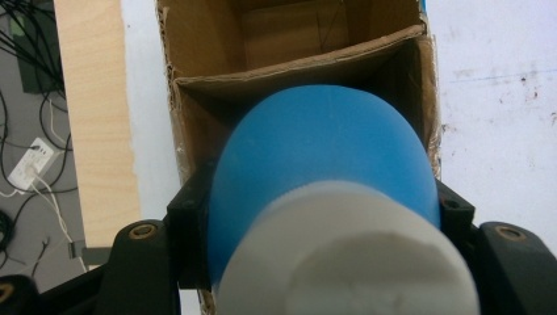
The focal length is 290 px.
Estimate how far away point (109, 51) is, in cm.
31.0
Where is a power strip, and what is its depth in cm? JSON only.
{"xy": [33, 166], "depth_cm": 106.3}
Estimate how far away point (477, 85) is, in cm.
25.1
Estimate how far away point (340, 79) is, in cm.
14.4
